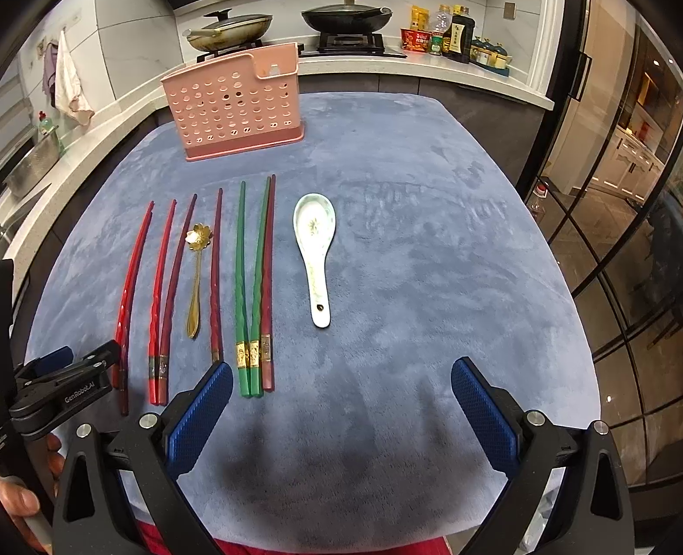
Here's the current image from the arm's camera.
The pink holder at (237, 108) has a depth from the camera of 11.2in.
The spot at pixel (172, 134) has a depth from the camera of 16.6in.
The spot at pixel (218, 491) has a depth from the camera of 4.7in.
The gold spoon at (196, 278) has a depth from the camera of 8.5in.
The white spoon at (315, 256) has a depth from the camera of 8.5in.
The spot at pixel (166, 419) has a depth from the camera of 2.6in.
